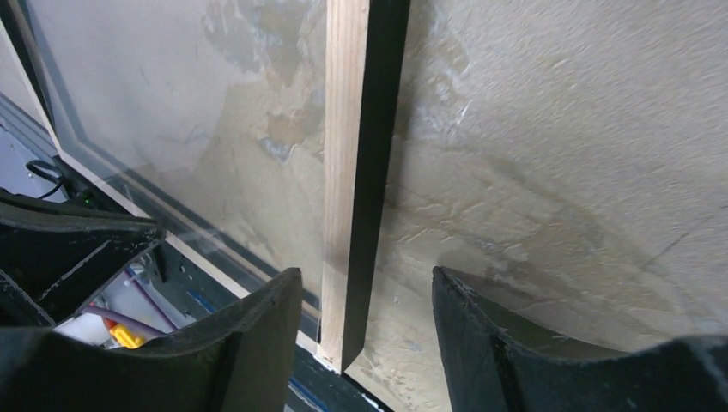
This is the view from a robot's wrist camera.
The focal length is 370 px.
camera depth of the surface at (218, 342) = 7 centimeters
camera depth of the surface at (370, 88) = 11 centimeters
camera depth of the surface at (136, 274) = 46 centimeters
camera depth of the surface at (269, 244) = 22 centimeters
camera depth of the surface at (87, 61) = 26 centimeters
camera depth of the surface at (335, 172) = 13 centimeters
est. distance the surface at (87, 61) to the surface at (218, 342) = 28 centimeters
